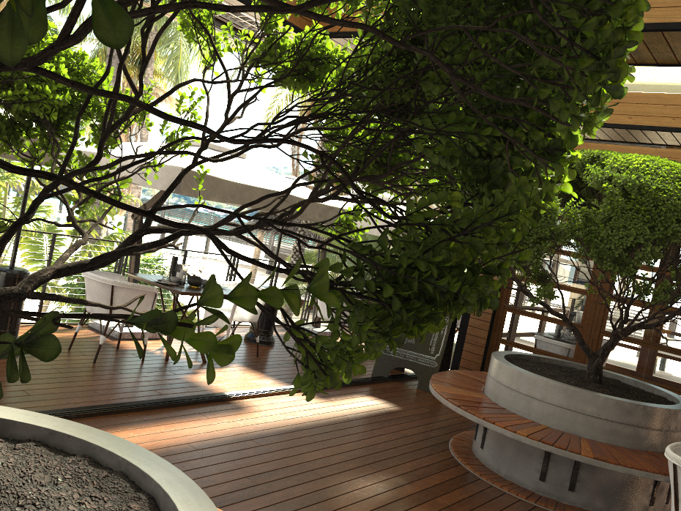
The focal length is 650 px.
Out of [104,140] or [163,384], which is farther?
[163,384]

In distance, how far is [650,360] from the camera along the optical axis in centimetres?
776

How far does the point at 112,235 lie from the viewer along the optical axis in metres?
12.4

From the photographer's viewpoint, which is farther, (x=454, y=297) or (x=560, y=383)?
(x=560, y=383)

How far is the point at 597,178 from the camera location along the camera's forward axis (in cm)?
439

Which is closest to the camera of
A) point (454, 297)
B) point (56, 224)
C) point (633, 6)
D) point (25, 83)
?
point (633, 6)

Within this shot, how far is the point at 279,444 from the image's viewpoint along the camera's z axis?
481 cm

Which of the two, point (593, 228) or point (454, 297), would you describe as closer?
point (454, 297)

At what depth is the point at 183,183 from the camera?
5214mm

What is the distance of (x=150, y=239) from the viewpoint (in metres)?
54.4

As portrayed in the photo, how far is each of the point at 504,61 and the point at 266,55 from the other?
4.24ft

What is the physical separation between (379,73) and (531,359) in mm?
5154

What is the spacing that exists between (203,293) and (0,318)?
19.4ft

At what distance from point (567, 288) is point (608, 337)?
0.79 m

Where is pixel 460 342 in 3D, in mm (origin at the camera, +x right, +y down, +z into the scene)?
(1691, 1218, 9109)

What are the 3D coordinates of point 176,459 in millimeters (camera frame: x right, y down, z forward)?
(-1039, 1295, 4149)

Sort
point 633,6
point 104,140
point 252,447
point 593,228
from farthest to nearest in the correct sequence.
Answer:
point 252,447, point 593,228, point 104,140, point 633,6

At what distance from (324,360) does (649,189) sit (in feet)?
12.8

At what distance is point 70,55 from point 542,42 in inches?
79.0

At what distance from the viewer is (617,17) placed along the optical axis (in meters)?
0.72

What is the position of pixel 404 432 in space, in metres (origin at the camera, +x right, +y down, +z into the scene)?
(0.57, 1.56, 5.75)

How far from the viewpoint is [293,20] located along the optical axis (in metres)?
4.62

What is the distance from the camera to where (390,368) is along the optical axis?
25.4ft
